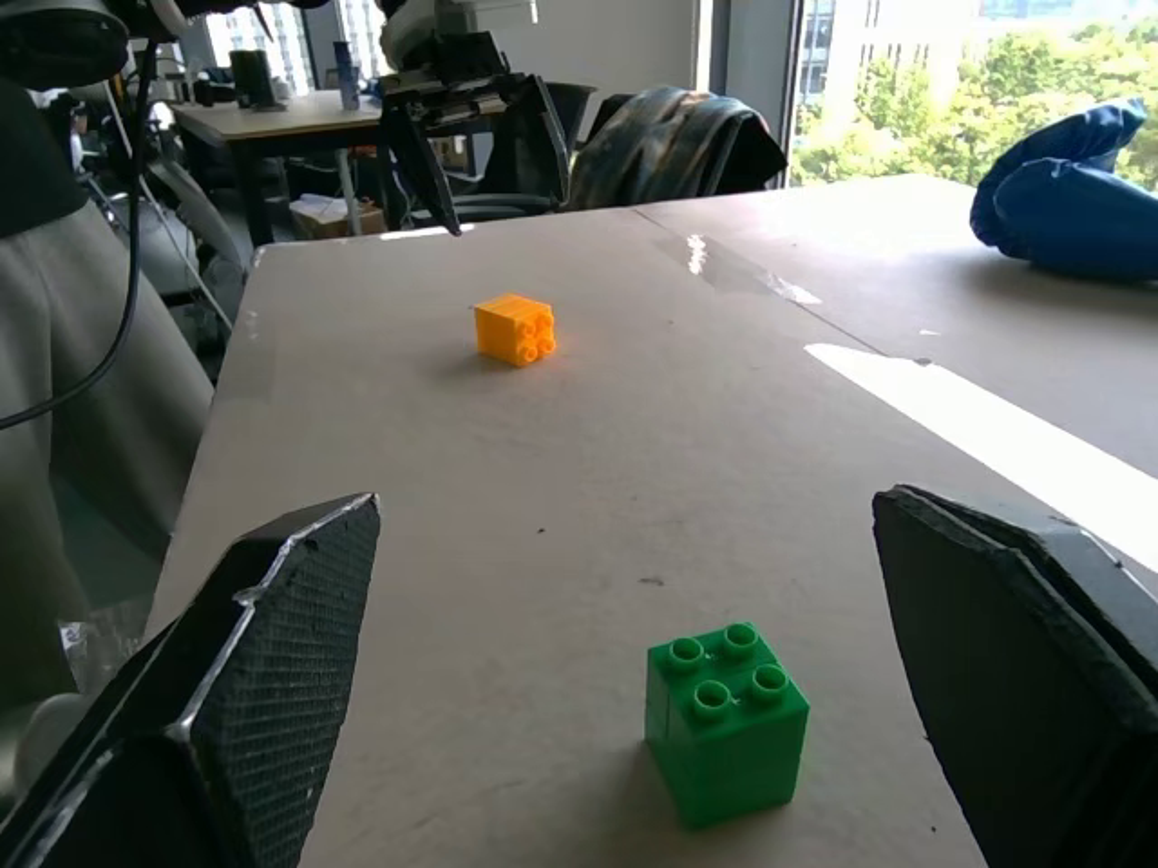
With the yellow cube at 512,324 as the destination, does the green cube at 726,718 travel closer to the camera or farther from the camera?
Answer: farther
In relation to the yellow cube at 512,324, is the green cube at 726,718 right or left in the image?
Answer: right
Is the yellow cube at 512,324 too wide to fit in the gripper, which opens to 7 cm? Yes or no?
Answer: no
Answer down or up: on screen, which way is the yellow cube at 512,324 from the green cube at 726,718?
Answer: up
